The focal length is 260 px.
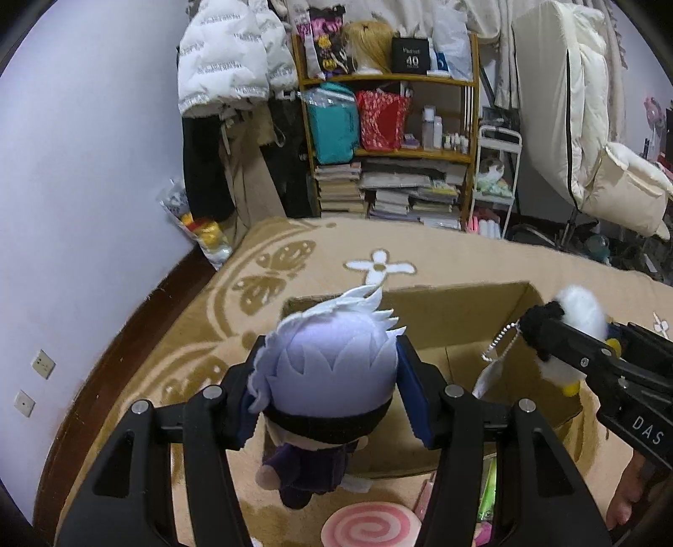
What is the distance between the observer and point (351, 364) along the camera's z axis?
0.252ft

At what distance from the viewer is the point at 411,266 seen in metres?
0.41

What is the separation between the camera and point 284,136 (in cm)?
104.9

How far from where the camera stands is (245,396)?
73 millimetres

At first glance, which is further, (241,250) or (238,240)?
(238,240)

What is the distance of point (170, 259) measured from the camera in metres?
1.06

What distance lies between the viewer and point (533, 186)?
1027 mm

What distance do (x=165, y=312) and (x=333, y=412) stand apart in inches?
49.44

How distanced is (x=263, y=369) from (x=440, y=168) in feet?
3.79

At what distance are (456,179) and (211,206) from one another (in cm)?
105.7

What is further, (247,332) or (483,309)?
(247,332)

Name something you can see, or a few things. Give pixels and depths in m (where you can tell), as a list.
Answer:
- open cardboard box (463,324): 0.250 m
- pink swirl cushion (370,526)
- full bookshelf (398,152): 0.942 m

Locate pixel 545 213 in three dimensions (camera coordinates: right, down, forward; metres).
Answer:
(1.238, -0.357, 1.099)

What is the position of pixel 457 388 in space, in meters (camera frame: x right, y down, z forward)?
(0.042, 0.038, 0.074)

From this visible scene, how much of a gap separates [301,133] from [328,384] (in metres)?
1.19

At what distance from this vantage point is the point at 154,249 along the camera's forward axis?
96.0cm

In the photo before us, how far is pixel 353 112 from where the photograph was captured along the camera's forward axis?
0.85 m
